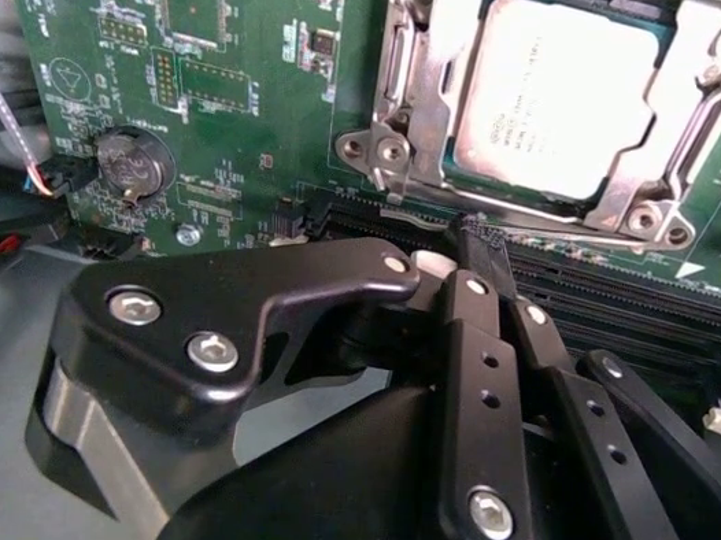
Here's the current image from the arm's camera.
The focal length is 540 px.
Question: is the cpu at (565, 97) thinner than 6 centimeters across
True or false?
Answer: True.

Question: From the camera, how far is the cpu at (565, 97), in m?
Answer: About 0.126 meters from the camera.

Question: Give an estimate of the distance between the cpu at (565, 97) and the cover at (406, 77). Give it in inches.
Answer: I'd say 1.5 inches.

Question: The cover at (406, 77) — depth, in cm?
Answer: The depth is 13.2 centimeters.

